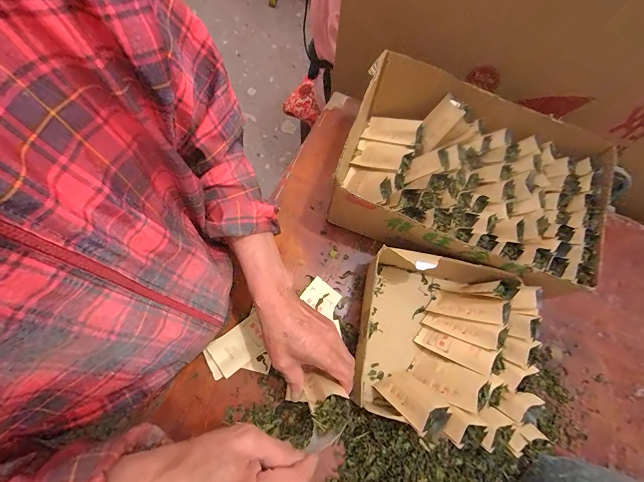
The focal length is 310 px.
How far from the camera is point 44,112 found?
179mm

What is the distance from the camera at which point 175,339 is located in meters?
0.305

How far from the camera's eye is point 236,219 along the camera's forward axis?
35.2cm

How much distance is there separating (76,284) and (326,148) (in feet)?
1.513

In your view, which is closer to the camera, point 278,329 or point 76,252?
point 76,252

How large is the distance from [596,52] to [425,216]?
349 millimetres

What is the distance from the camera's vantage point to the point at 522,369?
1.286 ft

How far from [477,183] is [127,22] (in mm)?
479

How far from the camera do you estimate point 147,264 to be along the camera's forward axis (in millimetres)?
266

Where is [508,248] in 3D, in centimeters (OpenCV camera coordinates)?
(26.5, 1.0, 44.2)

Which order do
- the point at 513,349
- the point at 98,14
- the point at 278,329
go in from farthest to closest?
the point at 513,349, the point at 278,329, the point at 98,14

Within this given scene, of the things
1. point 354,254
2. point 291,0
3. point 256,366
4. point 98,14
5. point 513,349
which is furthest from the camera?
point 291,0

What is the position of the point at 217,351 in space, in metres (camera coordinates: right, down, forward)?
(-0.151, 0.160, 0.448)

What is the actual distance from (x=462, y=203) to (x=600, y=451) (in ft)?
1.319

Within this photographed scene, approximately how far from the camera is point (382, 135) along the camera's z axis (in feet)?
1.885

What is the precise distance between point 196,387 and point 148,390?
0.109 meters

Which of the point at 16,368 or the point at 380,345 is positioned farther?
the point at 380,345

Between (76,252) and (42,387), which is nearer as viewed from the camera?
(76,252)

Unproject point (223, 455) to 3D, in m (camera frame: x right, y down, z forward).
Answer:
(-0.077, 0.167, 0.243)

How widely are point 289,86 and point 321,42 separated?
0.845m

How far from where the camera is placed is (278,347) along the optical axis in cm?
35.9

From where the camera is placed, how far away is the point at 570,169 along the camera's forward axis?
49.2 cm

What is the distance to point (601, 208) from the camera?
45.0 cm
